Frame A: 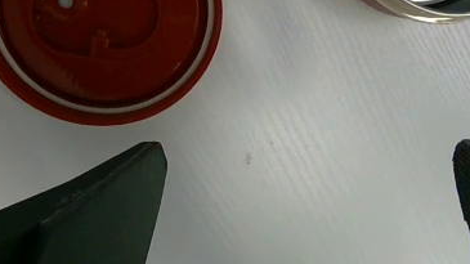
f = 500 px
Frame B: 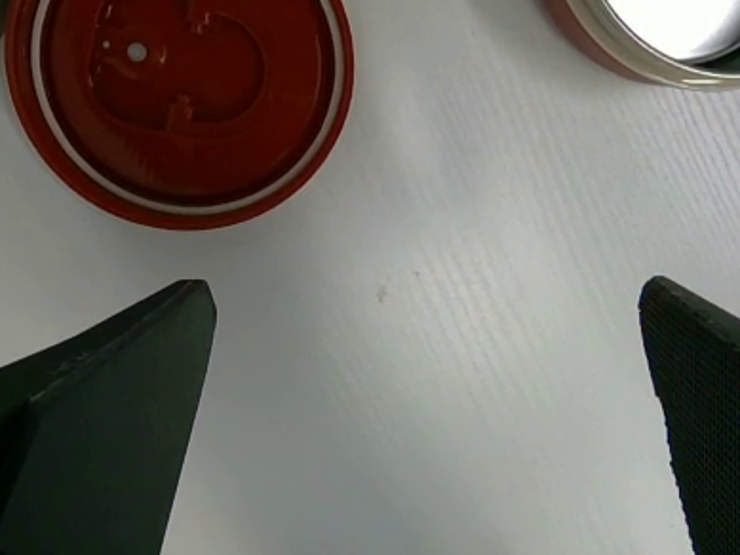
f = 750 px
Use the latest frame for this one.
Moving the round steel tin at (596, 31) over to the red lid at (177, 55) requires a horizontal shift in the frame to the left.
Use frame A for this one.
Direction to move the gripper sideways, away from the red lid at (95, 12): right.
